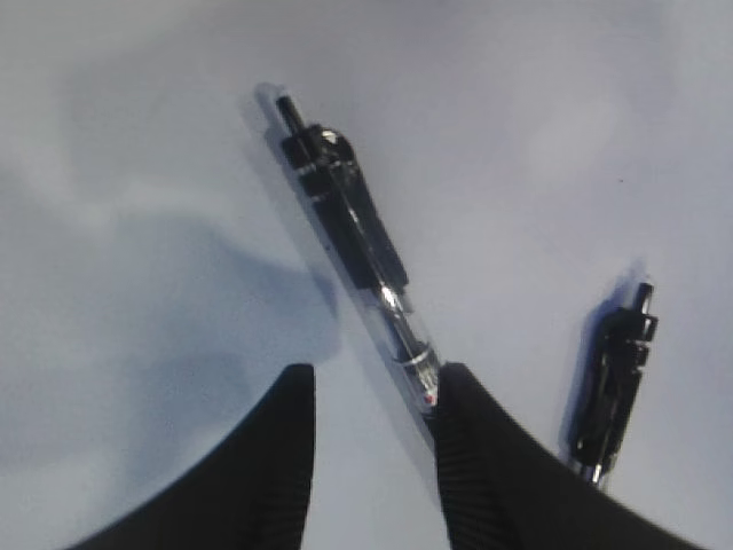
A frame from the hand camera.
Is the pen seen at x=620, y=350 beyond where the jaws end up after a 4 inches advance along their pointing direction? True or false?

false

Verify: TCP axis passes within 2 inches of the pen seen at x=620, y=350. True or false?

false

